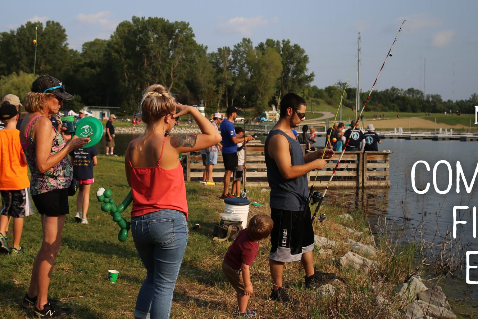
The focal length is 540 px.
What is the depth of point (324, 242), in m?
7.898
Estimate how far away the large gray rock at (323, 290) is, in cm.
516.8
